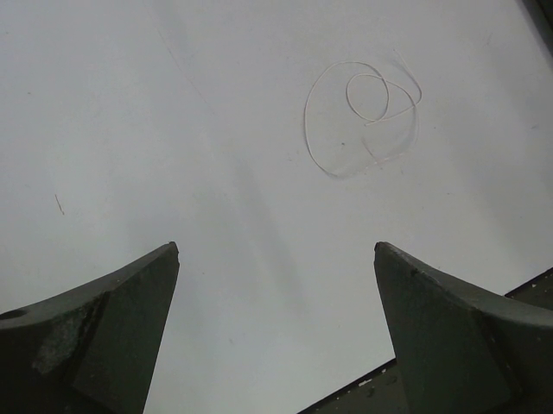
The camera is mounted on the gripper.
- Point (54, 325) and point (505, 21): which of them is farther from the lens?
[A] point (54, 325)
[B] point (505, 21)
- B
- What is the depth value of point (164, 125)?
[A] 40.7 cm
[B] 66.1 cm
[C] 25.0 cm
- A
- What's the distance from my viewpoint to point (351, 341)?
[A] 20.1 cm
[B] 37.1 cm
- B
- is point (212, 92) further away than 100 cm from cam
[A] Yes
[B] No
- B
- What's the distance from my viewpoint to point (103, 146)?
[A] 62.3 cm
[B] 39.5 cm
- B
